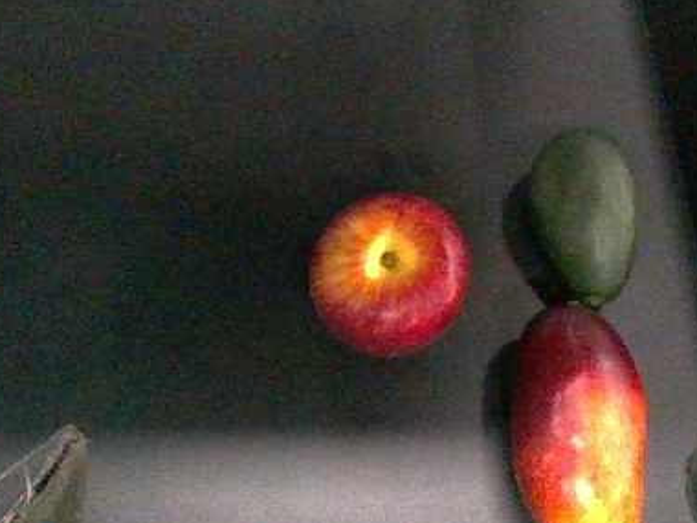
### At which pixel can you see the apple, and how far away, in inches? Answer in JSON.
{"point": [387, 274], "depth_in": 13.8}

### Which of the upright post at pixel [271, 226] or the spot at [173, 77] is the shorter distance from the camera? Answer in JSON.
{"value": null}

